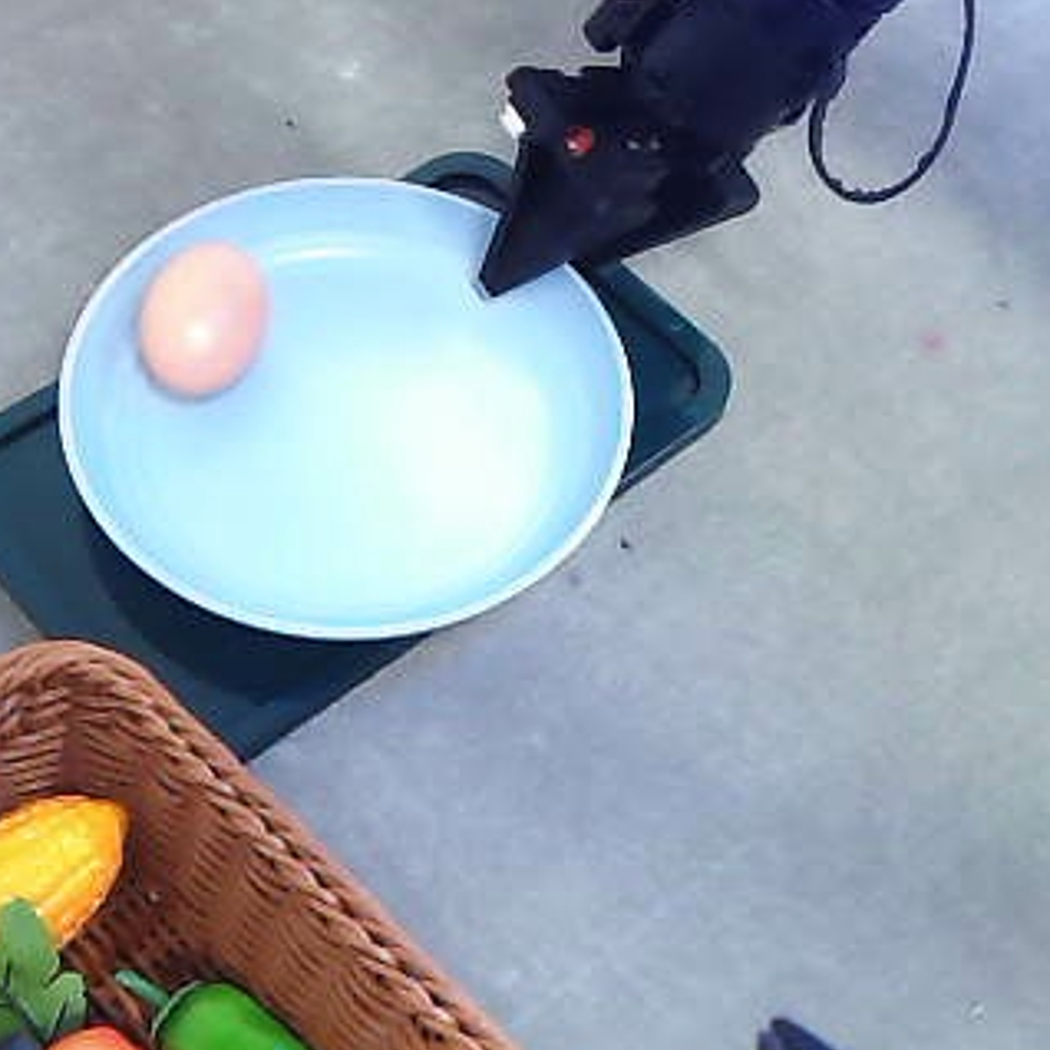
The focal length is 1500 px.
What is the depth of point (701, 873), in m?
0.487
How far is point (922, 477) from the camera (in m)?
0.569
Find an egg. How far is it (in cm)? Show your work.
Location: (206, 302)
Edges: (178, 395), (228, 244)
Apparent size = √((228 - 178)² + (395 - 244)²) = 159 px
True size ≈ 5.7 cm
Distance from the camera = focal length · true size / apparent size = 1500 · 5.7 / 159 = 53.8 cm
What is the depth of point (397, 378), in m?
0.574
